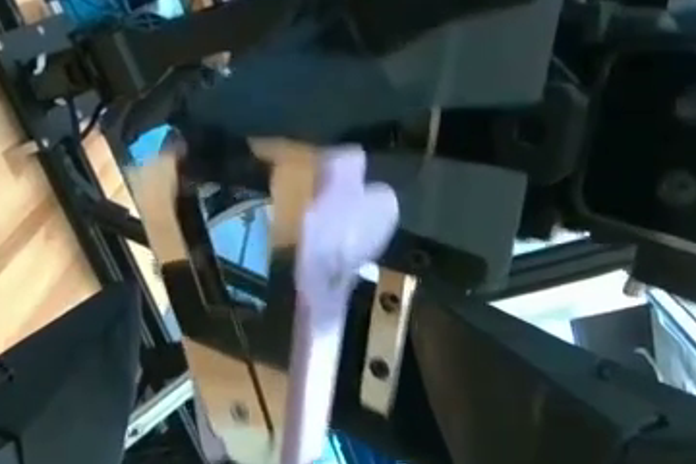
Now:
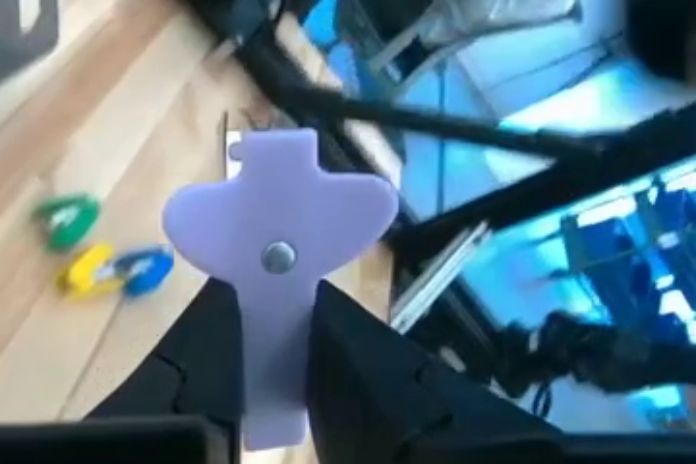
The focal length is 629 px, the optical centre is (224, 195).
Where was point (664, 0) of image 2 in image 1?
moved
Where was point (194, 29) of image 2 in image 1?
[6, 122]
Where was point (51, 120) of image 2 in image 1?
out of view
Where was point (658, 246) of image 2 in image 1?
hidden
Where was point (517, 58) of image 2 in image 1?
hidden
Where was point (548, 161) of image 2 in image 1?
hidden
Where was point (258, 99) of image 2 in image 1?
[48, 198]
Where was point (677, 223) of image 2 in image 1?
hidden
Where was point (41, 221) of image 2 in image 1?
out of view
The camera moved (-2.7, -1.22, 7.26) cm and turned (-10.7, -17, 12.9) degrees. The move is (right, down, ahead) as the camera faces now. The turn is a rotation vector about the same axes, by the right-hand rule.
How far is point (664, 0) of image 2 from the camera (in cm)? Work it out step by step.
Same point in image 1: it moved, so can't triangulate
Estimated depth ≈ 15.0 cm
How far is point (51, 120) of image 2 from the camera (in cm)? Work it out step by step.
Same point in image 1: out of view, so can't triangulate
Estimated depth ≈ 40.6 cm
